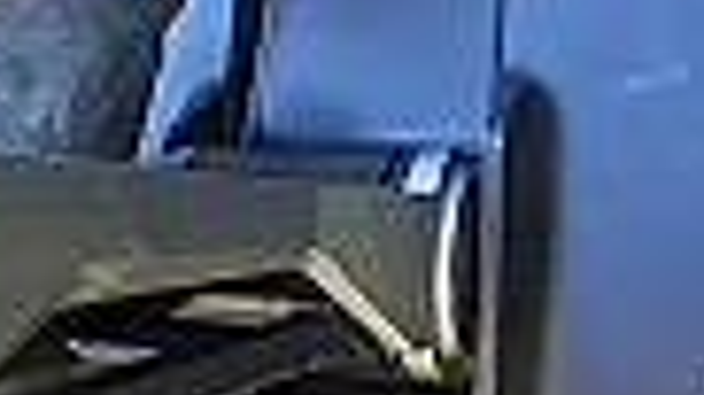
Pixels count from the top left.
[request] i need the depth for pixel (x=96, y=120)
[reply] 304 millimetres.
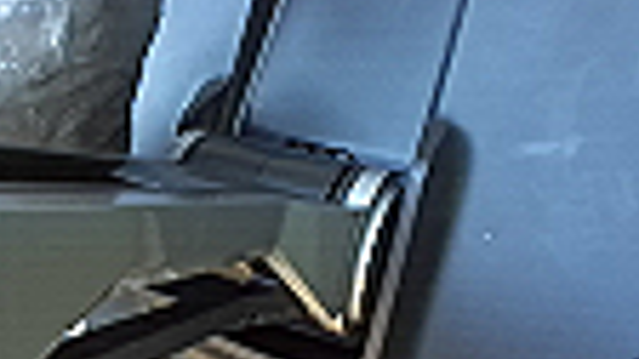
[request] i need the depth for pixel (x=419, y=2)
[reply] 448 millimetres.
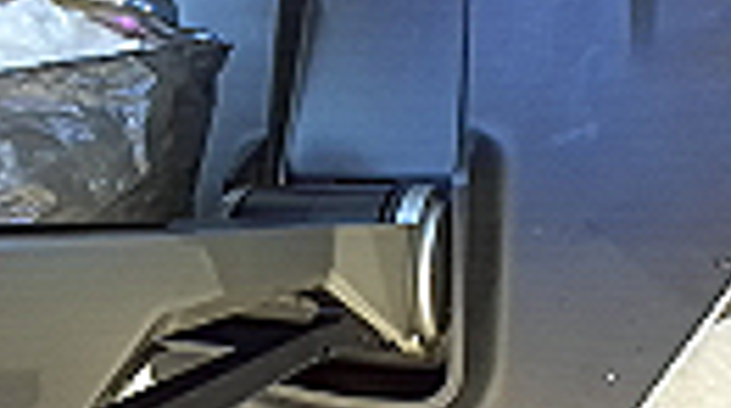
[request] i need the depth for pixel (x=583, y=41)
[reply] 407 millimetres.
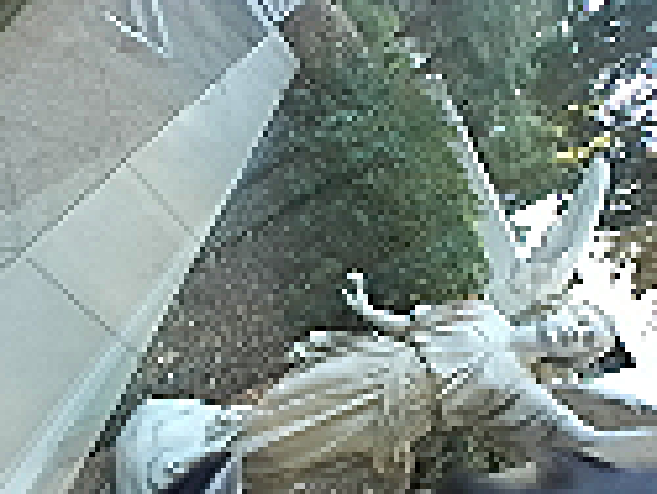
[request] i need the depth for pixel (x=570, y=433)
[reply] 1151 millimetres.
